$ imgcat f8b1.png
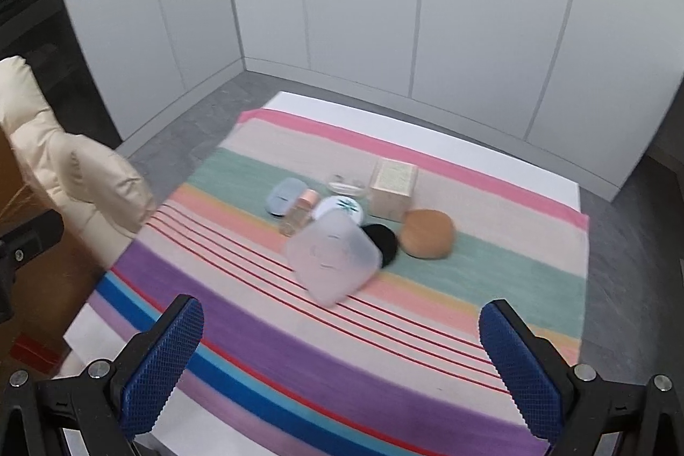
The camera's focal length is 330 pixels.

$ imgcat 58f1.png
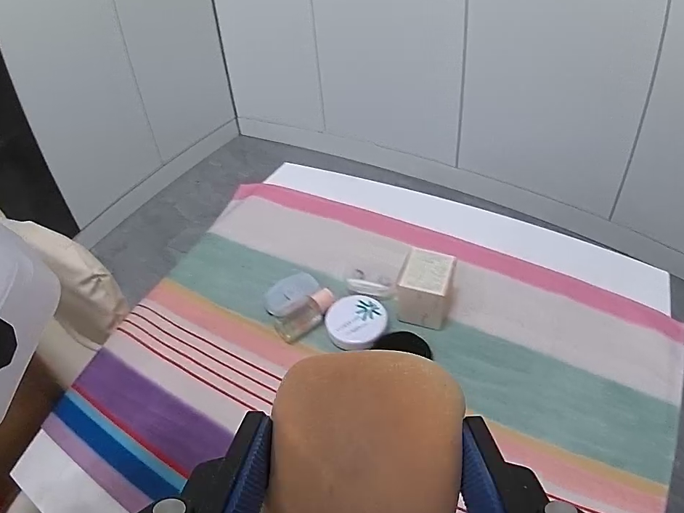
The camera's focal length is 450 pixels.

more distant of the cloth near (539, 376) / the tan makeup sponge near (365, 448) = the cloth
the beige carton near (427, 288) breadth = 5 cm
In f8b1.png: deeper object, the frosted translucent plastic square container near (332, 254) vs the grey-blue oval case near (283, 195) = the grey-blue oval case
